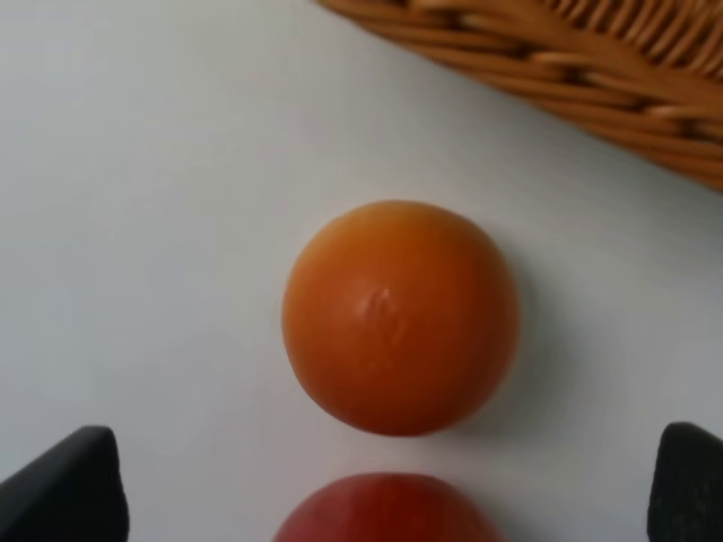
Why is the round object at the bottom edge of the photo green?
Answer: The round object at the bottom edge is red, not green.
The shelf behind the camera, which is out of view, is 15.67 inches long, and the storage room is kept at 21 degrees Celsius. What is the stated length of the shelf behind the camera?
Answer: The stated length of the shelf is 15.67 inches.
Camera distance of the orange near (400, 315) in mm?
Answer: around 172 mm
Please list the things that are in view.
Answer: Orange round object, red round object, woven basket, dark gripper fingers, pale surface
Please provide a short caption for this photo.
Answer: Round objects beside a wicker basket
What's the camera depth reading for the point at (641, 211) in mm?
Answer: around 210 mm
